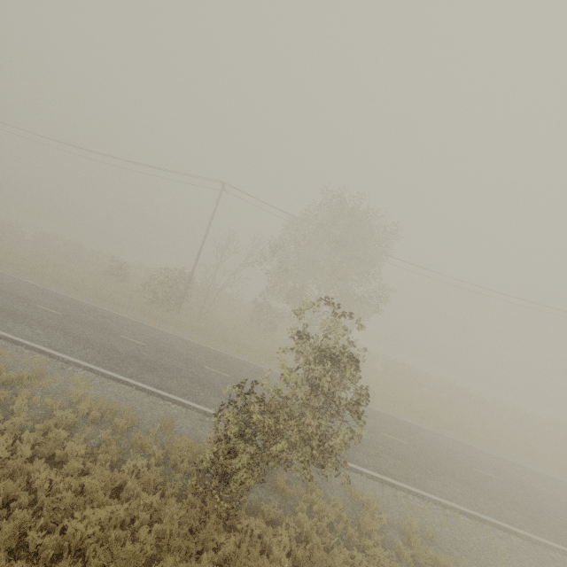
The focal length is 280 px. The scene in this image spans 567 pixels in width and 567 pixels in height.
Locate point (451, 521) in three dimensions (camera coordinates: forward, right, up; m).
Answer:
(10.42, 6.17, -8.74)

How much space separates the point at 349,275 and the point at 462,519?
14.9 m

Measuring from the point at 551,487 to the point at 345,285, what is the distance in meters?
16.5

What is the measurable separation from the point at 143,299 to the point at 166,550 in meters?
20.7

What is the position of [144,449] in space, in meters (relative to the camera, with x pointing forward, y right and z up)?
(8.74, -4.28, -5.12)

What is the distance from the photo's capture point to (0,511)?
599 cm

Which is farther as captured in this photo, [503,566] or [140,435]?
[503,566]

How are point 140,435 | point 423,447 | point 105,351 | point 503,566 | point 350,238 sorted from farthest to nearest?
point 350,238, point 423,447, point 105,351, point 503,566, point 140,435

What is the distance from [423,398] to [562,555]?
1520cm

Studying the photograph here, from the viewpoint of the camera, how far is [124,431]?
9.10 m

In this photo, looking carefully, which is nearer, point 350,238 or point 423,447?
point 423,447

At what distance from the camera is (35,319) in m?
14.1

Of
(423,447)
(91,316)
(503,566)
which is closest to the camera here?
(503,566)

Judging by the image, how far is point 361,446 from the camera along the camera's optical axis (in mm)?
12914

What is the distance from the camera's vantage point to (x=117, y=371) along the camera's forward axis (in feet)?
39.9

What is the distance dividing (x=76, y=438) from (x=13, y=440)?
156cm

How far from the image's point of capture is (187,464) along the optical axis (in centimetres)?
842

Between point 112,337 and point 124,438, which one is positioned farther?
point 112,337

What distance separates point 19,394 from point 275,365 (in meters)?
14.1

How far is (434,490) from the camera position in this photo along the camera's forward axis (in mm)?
11656
